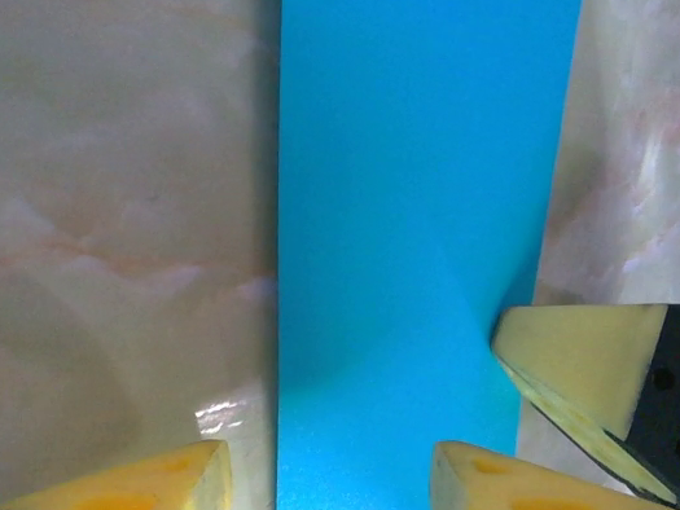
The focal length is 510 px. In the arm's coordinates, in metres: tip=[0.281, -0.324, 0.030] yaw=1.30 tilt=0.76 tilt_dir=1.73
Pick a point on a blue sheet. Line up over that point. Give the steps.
Blue sheet: pixel (425, 74)
Where the gripper would land: (282, 404)
Error right in the image ≈ 0.037 m
Error up in the image ≈ 0.068 m
Image right, in the arm's axes = (cos(yaw), sin(yaw)) = (cos(1.30), sin(1.30)) = (0.267, 0.964)
Image up, in the arm's axes = (-sin(yaw), cos(yaw)) = (-0.964, 0.267)
Move = error right × image right + error up × image up = 0.037 × (0.267, 0.964) + 0.068 × (-0.964, 0.267) = (-0.056, 0.054) m
New position = tip + move = (0.281, -0.324) + (-0.056, 0.054) = (0.225, -0.270) m
Distance to move = √((-0.056)² + 0.054²) = 0.078 m
Lined up already (within 0.02 m)? 0.078 ≥ 0.02, so no
